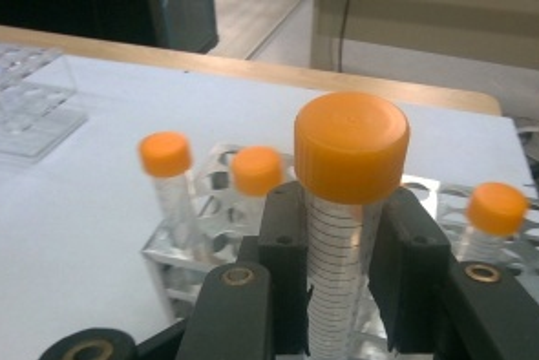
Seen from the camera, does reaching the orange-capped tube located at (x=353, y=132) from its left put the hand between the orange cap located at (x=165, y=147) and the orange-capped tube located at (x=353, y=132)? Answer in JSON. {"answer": "yes"}
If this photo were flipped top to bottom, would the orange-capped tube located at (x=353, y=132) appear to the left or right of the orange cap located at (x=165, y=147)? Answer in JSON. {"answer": "right"}
